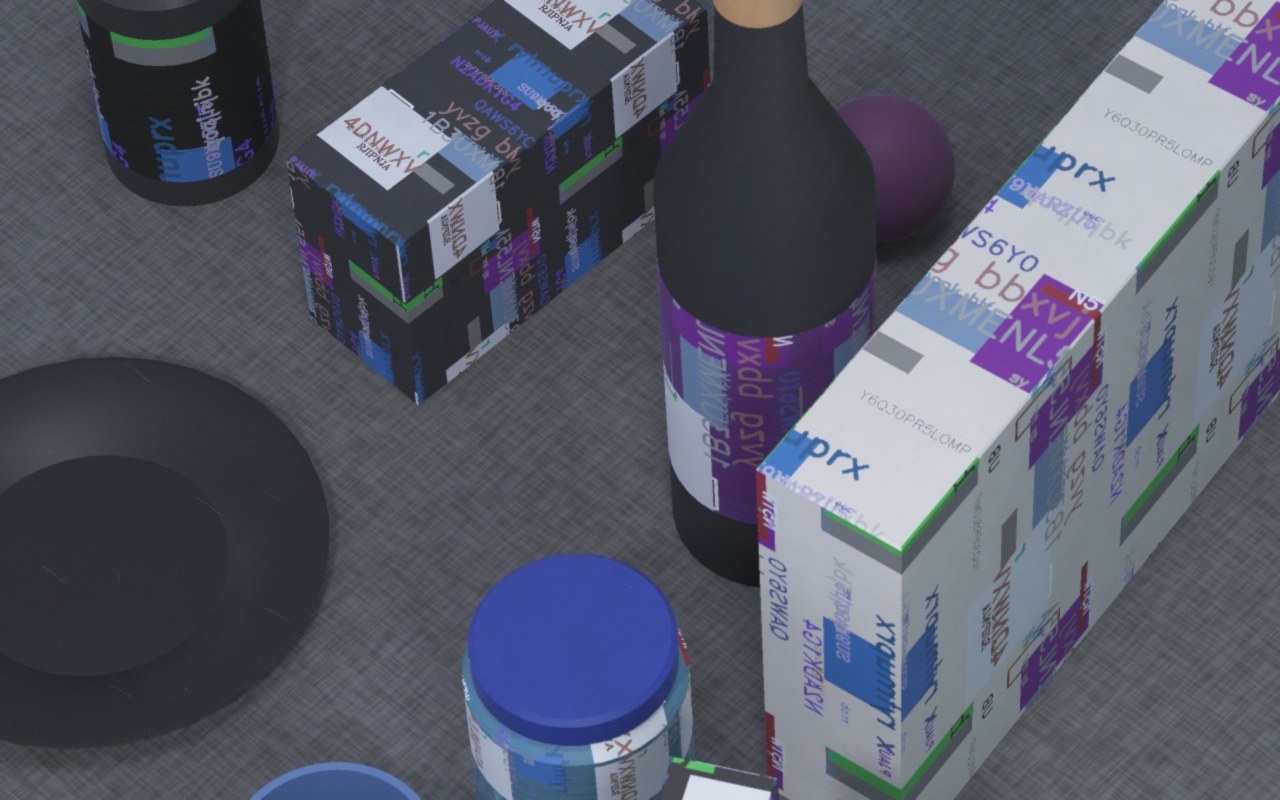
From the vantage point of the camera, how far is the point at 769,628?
1.68 m

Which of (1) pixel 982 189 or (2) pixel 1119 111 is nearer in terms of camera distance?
(2) pixel 1119 111

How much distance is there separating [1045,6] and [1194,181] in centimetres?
31.8

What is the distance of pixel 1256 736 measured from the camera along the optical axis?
5.785 feet

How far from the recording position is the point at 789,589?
1647 mm

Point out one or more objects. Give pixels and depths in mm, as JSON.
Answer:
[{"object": "box", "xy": [491, 176], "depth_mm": 1810}]

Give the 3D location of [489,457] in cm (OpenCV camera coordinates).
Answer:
(-5.6, 2.2, 185.2)

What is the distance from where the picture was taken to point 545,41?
1.85 metres

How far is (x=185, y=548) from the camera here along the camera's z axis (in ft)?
6.00

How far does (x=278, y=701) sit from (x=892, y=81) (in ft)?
1.21

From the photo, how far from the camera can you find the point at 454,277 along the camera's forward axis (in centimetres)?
183.2

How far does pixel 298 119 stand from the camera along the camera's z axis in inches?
77.00

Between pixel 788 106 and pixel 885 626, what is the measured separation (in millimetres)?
174

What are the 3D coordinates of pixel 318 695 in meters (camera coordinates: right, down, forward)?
(-0.116, 0.107, 1.790)

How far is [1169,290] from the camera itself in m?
1.69

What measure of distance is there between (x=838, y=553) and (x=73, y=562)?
1.143ft

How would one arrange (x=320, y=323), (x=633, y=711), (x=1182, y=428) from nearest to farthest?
(x=633, y=711), (x=1182, y=428), (x=320, y=323)
